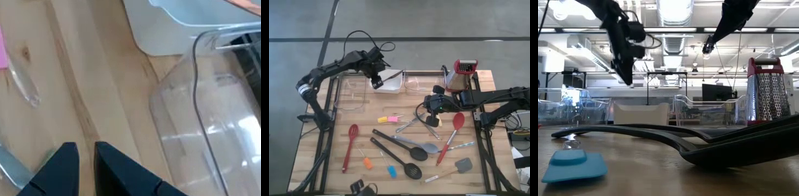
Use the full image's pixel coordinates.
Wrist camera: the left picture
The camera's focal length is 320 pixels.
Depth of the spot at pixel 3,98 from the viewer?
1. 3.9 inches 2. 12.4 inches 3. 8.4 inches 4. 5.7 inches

2

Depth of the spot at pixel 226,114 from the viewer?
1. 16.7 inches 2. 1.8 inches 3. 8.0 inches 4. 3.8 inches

1

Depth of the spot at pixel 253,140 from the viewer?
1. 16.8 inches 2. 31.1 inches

1

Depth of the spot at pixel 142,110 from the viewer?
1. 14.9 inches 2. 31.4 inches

1

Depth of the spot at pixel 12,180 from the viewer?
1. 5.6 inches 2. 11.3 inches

2

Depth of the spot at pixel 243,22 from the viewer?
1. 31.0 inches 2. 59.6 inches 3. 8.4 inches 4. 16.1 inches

4

